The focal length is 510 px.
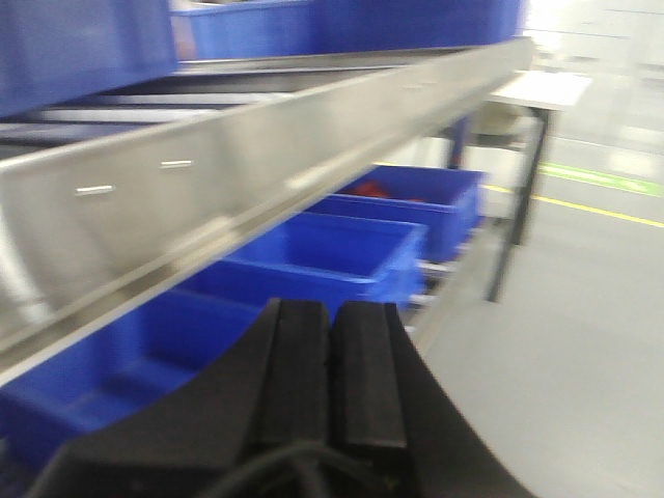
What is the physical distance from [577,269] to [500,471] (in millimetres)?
2420

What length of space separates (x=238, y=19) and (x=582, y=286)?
1665 mm

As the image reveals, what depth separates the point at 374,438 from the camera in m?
0.076

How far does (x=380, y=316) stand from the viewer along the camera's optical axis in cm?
11.2

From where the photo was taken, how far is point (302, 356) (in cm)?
9.7

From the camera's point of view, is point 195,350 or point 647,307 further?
point 647,307

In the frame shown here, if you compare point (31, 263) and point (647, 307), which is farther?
point (647, 307)

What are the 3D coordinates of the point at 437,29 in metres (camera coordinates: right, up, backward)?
(0.280, 0.469, -1.236)

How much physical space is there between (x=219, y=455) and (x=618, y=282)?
7.944ft

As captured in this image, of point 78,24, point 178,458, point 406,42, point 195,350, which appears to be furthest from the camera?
point 406,42

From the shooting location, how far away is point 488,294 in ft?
6.421

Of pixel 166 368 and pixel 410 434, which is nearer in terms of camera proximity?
pixel 410 434

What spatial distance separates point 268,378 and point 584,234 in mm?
2801

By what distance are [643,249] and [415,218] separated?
186.9cm

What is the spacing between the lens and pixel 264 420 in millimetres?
78

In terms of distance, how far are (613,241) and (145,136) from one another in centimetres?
268.5

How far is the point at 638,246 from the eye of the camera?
2459mm

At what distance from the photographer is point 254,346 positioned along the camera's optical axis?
0.098 metres

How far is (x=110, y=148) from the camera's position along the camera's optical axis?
271 millimetres

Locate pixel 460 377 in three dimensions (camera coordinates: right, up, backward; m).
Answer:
(0.425, -0.464, -1.569)

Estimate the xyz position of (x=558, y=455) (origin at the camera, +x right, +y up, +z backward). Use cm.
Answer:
(60.0, -58.3, -130.2)

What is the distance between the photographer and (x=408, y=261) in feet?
3.076

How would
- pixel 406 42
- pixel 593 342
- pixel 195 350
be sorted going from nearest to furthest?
pixel 195 350 → pixel 406 42 → pixel 593 342
